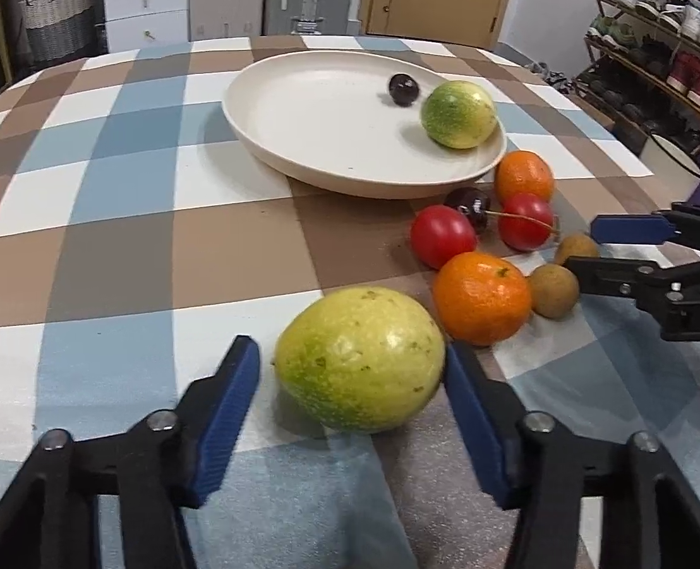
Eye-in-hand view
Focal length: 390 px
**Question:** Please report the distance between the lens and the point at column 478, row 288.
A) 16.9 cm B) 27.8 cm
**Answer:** A

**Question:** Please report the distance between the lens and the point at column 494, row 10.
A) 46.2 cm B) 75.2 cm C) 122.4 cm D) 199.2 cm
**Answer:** D

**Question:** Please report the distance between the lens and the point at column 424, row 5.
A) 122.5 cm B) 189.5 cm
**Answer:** B

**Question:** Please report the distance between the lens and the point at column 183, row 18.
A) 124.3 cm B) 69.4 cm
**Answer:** A

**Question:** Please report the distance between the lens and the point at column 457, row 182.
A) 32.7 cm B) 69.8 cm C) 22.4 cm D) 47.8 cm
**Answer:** C

